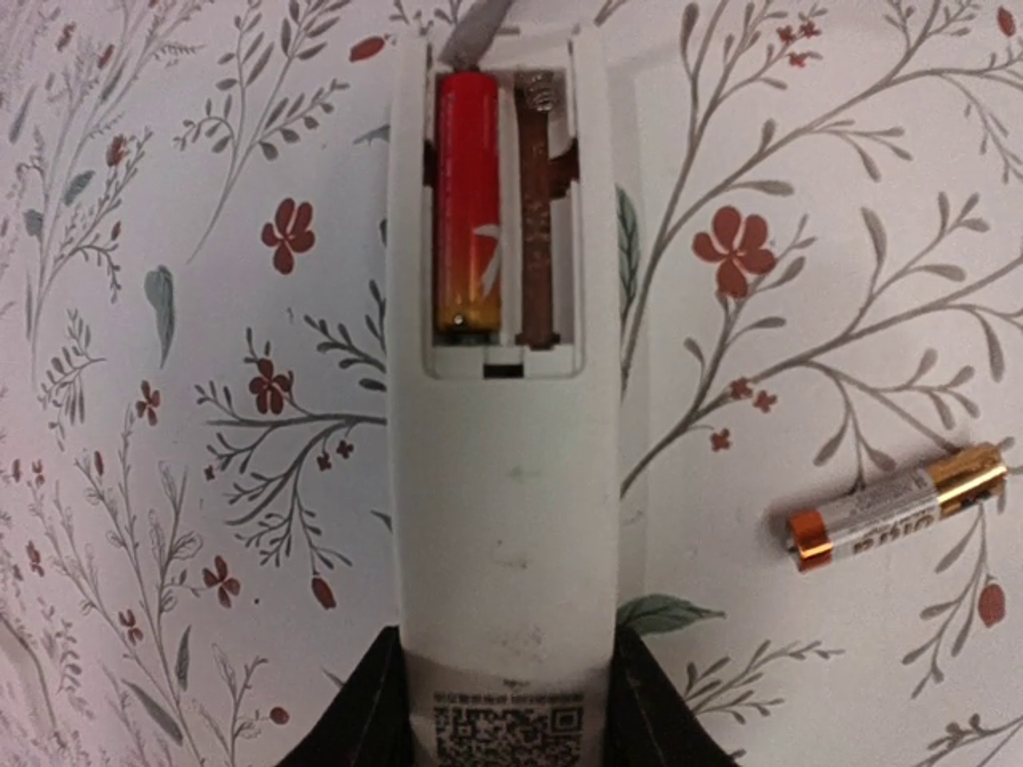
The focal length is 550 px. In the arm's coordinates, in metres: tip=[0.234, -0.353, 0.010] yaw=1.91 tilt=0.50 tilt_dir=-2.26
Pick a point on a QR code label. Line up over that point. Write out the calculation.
QR code label: at (517, 727)
Where the gripper would land: (521, 630)
Gap right in the picture ≈ 0.005 m
Gap up in the picture ≈ -0.006 m
Picture right, in the arm's axes = (cos(yaw), sin(yaw)) = (cos(1.91), sin(1.91)) = (-0.333, 0.943)
Picture up, in the arm's axes = (-sin(yaw), cos(yaw)) = (-0.943, -0.333)
Move = gap right × picture right + gap up × picture up = 0.005 × (-0.333, 0.943) + (-0.006) × (-0.943, -0.333) = (0.004, 0.007) m
New position = tip + move = (0.234, -0.353) + (0.004, 0.007) = (0.238, -0.346) m
Length of the move = √(0.004² + 0.007²) = 0.008 m
Lined up to begin with (within 0.02 m)? 0.008 < 0.02, so yes
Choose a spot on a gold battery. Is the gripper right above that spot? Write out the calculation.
Gold battery: at (903, 504)
Where the gripper would land: (521, 630)
Gap right in the picture ≈ 0.069 m
Gap up in the picture ≈ 0.031 m
Picture right, in the arm's axes = (cos(yaw), sin(yaw)) = (cos(1.91), sin(1.91)) = (-0.333, 0.943)
Picture up, in the arm's axes = (-sin(yaw), cos(yaw)) = (-0.943, -0.333)
Move = gap right × picture right + gap up × picture up = 0.069 × (-0.333, 0.943) + 0.031 × (-0.943, -0.333) = (-0.052, 0.055) m
New position = tip + move = (0.234, -0.353) + (-0.052, 0.055) = (0.182, -0.298) m
Length of the move = √((-0.052)² + 0.055²) = 0.076 m
Lined up (within 0.02 m)? 0.076 ≥ 0.02, so no
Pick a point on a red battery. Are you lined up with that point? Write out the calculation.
Red battery: at (467, 256)
Where the gripper would land: (521, 630)
Gap right in the picture ≈ -0.002 m
Gap up in the picture ≈ 0.071 m
Picture right, in the arm's axes = (cos(yaw), sin(yaw)) = (cos(1.91), sin(1.91)) = (-0.333, 0.943)
Picture up, in the arm's axes = (-sin(yaw), cos(yaw)) = (-0.943, -0.333)
Move = gap right × picture right + gap up × picture up = -0.002 × (-0.333, 0.943) + 0.071 × (-0.943, -0.333) = (-0.066, -0.026) m
New position = tip + move = (0.234, -0.353) + (-0.066, -0.026) = (0.168, -0.379) m
Length of the move = √((-0.066)² + (-0.026)²) = 0.071 m
Lined up (within 0.02 m)? 0.071 ≥ 0.02, so no
